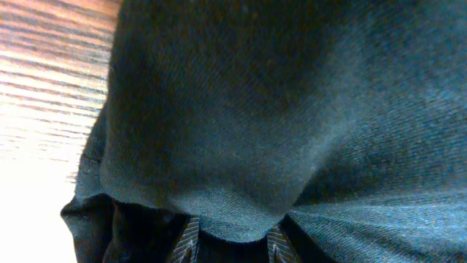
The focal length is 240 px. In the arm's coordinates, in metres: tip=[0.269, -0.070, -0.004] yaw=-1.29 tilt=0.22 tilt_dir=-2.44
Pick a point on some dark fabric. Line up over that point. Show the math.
Dark fabric: at (284, 112)
Going straight down, the gripper lands at: (231, 216)
Gap right in the picture ~ 0.014 m
Gap up in the picture ~ 0.050 m
Picture right, in the arm's axes = (cos(yaw), sin(yaw)) = (cos(-1.29), sin(-1.29)) = (0.277, -0.961)
Picture up, in the arm's axes = (-sin(yaw), cos(yaw)) = (0.961, 0.277)
Move = gap right * picture right + gap up * picture up = 0.014 * (0.277, -0.961) + 0.050 * (0.961, 0.277) = (0.052, 0.000) m
New position = tip + move = (0.269, -0.070) + (0.052, 0.000) = (0.321, -0.070) m
Length of the move = sqrt(0.052**2 + 0.000**2) = 0.052 m
Lined up already (within 0.02 m)? 0.052 >= 0.02, so no
